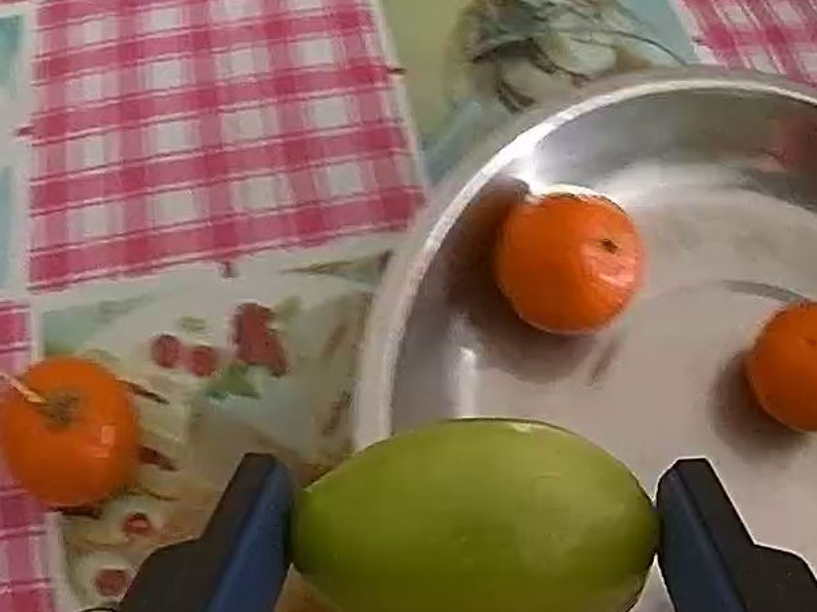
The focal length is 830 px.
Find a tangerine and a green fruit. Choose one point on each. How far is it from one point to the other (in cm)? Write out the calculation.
Tangerine: pixel (568, 262), depth ≈ 20.8 cm
Green fruit: pixel (463, 542), depth ≈ 10.5 cm
Offset across the image ≈ 4.5 cm
Depth offset = 20.8 − 10.5 = 10.3 cm
Distance = √(offset across the image² + depth offset²) = √(4.5² + 10.3²) = 11.2 cm
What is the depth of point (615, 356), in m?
0.233
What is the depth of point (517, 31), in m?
0.289
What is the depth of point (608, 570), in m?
0.108
